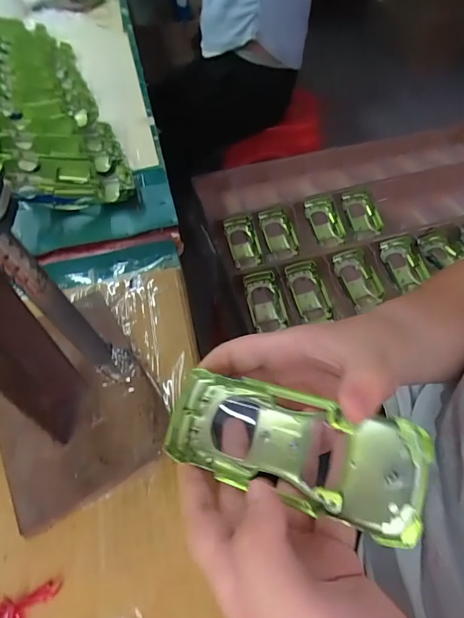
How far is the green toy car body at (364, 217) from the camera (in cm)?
75.3
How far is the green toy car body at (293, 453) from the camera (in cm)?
21.3
